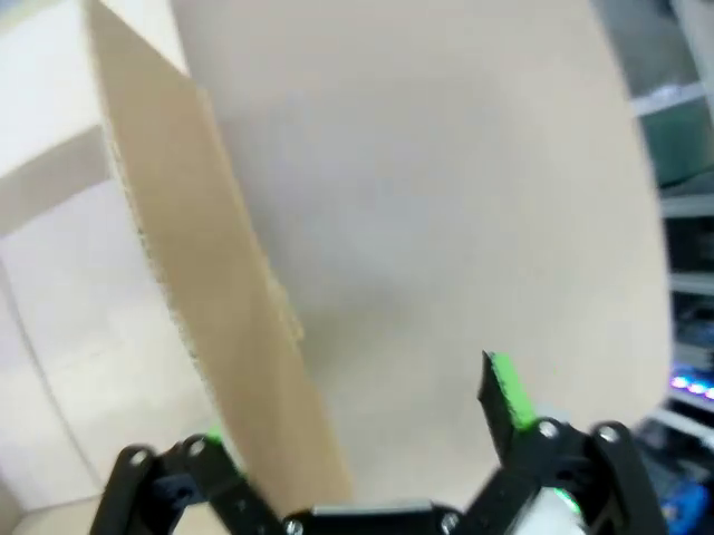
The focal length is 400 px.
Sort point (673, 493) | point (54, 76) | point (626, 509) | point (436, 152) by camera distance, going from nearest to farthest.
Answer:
point (626, 509) < point (54, 76) < point (436, 152) < point (673, 493)

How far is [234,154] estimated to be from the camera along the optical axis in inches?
11.46

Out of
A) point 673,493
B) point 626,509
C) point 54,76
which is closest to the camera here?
point 626,509

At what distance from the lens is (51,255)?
25.7cm

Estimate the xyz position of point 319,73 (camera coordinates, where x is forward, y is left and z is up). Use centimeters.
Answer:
(30.2, 3.1, 16.7)

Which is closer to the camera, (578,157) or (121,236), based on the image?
(121,236)

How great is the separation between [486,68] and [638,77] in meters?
1.776

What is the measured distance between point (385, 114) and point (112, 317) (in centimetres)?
27.3

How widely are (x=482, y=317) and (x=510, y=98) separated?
0.211 m

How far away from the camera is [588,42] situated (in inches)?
14.61

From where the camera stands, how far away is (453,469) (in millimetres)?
357

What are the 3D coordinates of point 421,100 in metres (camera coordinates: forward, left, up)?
(0.324, -0.054, 0.153)

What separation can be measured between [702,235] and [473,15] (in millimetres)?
1374

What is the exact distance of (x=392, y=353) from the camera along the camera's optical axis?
0.332m

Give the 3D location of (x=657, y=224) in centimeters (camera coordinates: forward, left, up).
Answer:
(40.8, -37.5, 6.7)

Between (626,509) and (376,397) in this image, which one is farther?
(376,397)

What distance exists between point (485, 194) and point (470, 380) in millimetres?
168

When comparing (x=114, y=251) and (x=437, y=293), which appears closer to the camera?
(x=114, y=251)

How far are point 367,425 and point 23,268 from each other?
0.322 meters

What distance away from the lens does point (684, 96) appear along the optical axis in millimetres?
782

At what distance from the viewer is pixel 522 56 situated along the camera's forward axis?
34.9cm

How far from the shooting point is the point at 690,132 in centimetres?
135.5

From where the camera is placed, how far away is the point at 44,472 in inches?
10.43
